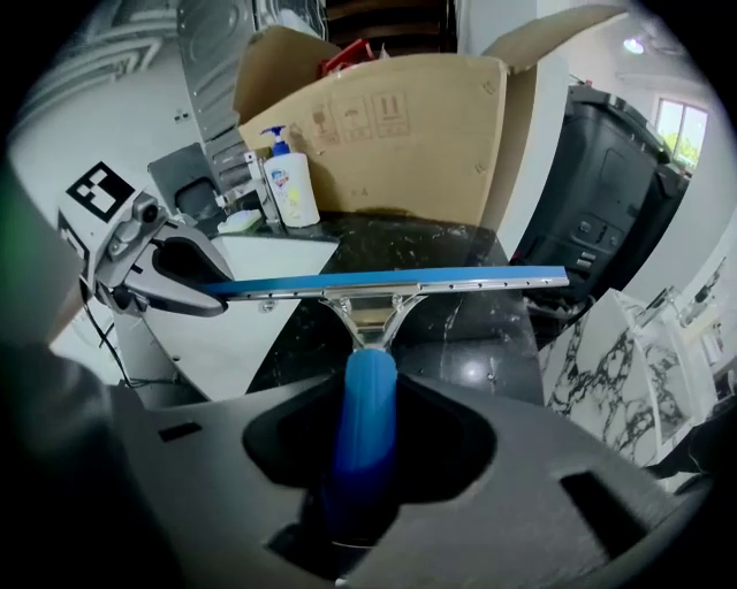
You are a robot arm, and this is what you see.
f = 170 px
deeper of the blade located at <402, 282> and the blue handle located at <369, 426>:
blade
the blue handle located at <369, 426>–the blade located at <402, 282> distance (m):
0.095
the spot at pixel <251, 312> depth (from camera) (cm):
20.9
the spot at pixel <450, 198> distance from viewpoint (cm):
28.3
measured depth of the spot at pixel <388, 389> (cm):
8.4
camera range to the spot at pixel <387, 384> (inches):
3.4
